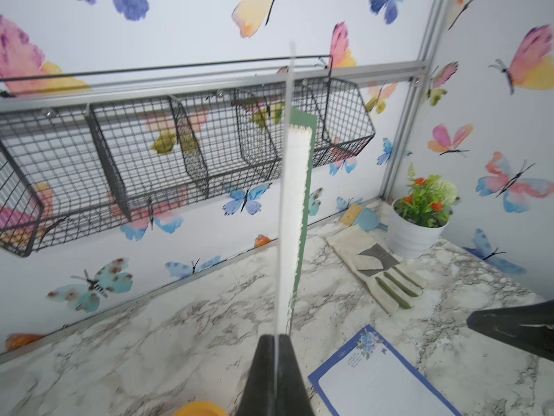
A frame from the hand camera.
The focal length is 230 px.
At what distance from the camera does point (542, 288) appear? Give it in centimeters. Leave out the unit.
60.4
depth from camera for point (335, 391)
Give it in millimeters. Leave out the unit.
395
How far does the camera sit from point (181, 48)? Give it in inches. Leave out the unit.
14.3
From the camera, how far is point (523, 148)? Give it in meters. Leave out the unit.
0.566
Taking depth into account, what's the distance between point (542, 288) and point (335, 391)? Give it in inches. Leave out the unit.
24.2
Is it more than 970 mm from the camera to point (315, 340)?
No
